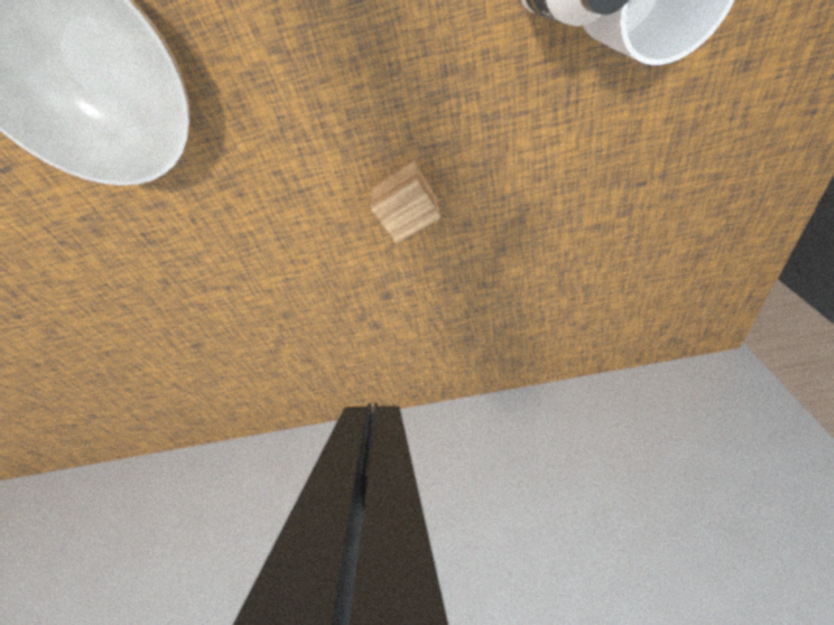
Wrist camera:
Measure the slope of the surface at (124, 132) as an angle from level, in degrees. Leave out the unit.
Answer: 39
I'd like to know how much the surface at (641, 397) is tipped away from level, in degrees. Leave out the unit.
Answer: 90
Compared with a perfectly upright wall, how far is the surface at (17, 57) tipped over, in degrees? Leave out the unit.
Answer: 43
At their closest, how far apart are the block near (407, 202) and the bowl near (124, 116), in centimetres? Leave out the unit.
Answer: 17
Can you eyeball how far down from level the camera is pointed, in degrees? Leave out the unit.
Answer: 47
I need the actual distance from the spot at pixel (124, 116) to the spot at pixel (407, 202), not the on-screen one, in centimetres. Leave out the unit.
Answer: 28
